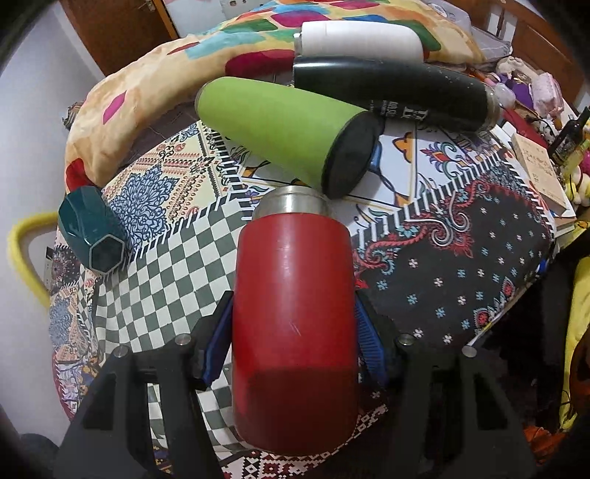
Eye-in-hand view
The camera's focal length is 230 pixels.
**Question:** How far is pixel x=317, y=240 from the patterned tabletop at x=460, y=258? A rough figure will do. Write numbers in words. Answer "missing" if you can't see it.
**Answer:** eleven centimetres

**Question:** Tell me how far it is between pixel x=475, y=252 and the black flask at x=395, y=92. A rough figure will do. Write numbers in words. Answer "missing" if you can't see it.
**Answer:** fourteen centimetres

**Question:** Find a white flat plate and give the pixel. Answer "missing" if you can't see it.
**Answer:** missing

**Question:** What depth would a depth sensor at the camera report for pixel x=342, y=420? A rough figure will do. Write numbers in words.
**Answer:** seven centimetres

**Question:** Point to a green cup. Answer "missing" if you can't see it.
**Answer:** x=284, y=129

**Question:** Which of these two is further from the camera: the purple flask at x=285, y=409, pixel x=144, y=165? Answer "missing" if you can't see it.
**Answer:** missing

**Question:** Is a red cup visible?
**Answer:** yes

